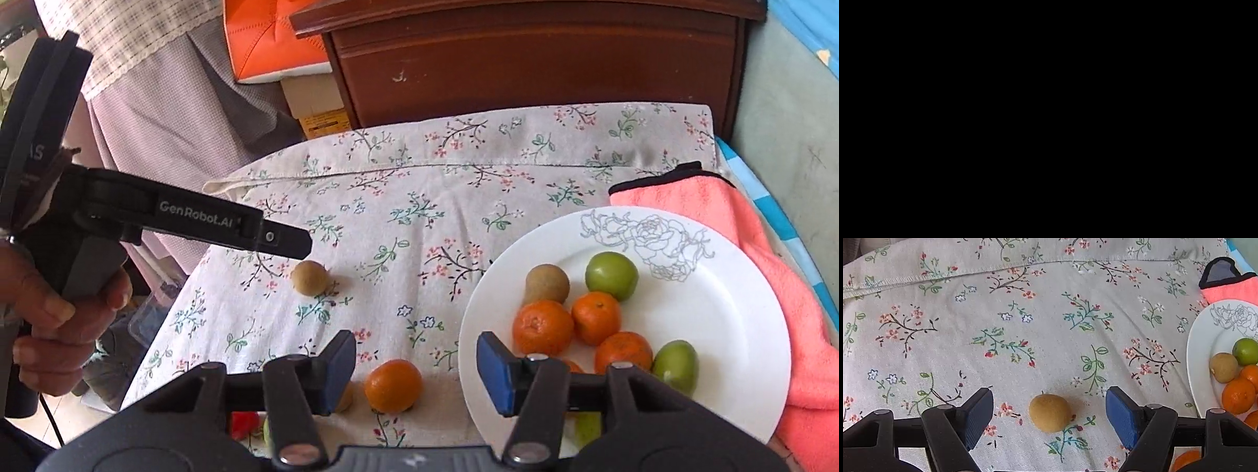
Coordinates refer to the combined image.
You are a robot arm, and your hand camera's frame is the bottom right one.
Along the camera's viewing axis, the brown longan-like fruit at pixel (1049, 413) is 0.186 meters out.
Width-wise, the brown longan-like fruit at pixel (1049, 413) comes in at 0.029 meters.
